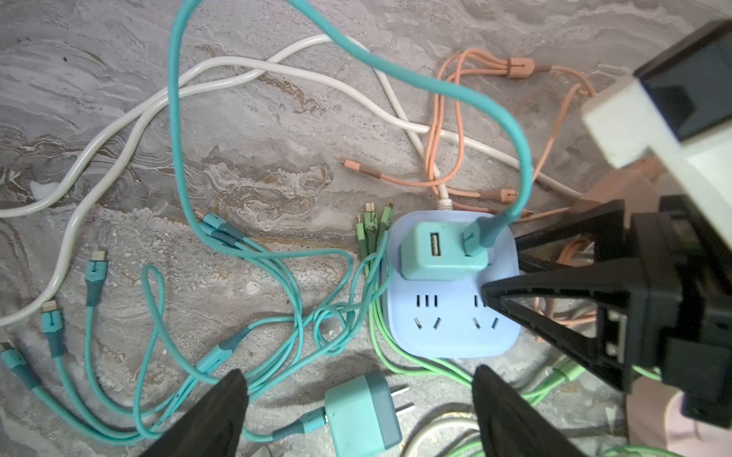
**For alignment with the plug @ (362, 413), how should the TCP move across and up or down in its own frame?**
0.3 cm right, 9.2 cm down

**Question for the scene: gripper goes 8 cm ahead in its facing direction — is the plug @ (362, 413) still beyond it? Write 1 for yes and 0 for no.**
0

